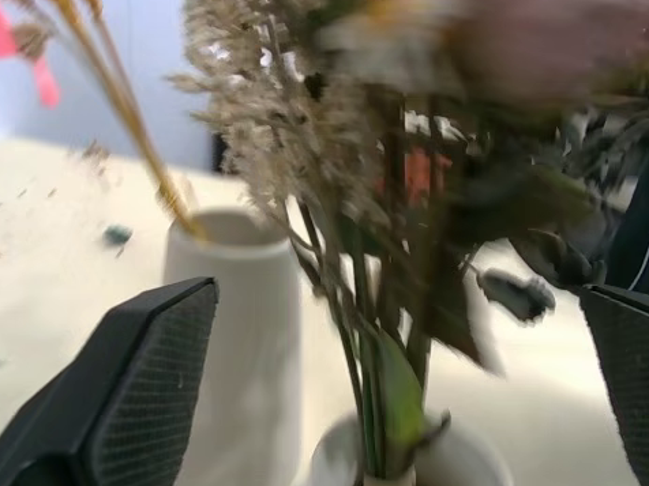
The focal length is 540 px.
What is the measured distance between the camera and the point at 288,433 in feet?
0.841

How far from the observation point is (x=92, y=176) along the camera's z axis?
663mm

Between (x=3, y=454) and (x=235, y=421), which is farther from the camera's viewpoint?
(x=235, y=421)

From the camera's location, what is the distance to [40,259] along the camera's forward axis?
469 mm

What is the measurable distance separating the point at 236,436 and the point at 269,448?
0.74 inches

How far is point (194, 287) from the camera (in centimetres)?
9.3

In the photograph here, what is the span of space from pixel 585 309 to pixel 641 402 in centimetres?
2.7

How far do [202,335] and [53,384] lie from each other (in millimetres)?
28

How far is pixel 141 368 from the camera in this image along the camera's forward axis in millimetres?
69

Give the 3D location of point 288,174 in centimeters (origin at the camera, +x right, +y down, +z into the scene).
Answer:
(-0.8, -1.5, 12.1)

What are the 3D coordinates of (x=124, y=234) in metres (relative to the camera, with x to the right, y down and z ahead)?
(-0.188, -0.007, 0.525)

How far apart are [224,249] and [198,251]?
0.43 inches

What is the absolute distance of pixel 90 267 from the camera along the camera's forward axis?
1.529ft

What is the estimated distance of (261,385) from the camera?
9.41 inches

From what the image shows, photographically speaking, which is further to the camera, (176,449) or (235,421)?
(235,421)

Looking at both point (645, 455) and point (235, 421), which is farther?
point (235, 421)

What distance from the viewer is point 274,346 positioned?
0.780 feet

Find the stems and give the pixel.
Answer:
(383, 399)
